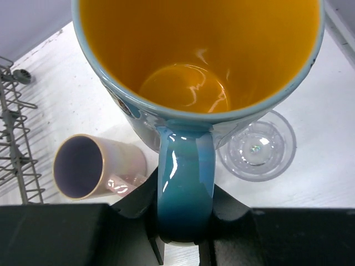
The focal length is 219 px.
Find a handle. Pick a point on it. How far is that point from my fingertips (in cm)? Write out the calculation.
Where the fingertips would meet: pixel (179, 162), depth: about 14.9 cm
Handle: pixel (186, 189), depth: about 7.1 cm
Ahead = object depth - fingertip depth = 7.1 - 14.9 = -7.8 cm
Right of the fingertips: about 0.3 cm
Down from the fingertips: about -0.1 cm
Total distance = sqrt(ahead^2 + right^2 + down^2) = sqrt((-7.8)^2 + 0.3^2 + (-0.1)^2) = 7.8 cm
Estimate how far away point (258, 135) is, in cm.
32.4
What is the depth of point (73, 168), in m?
0.300
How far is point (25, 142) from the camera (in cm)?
47.4
